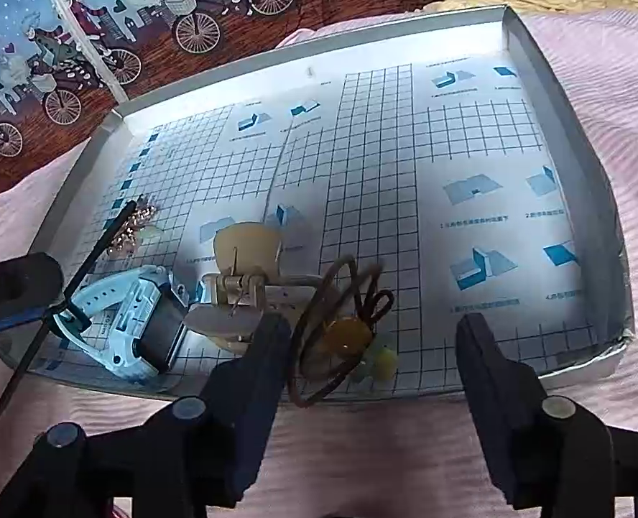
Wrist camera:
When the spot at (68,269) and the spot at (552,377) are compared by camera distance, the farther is the spot at (68,269).
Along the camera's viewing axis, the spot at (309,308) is 16 centimetres out.
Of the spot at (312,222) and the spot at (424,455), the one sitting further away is the spot at (312,222).
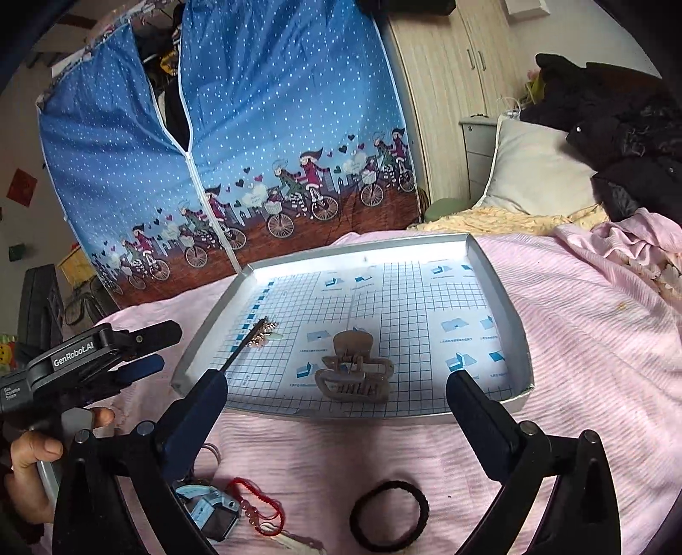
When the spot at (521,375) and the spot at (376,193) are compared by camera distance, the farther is the spot at (376,193).
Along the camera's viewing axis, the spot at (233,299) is 37 centimetres out.
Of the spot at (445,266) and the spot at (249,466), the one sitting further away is the spot at (445,266).
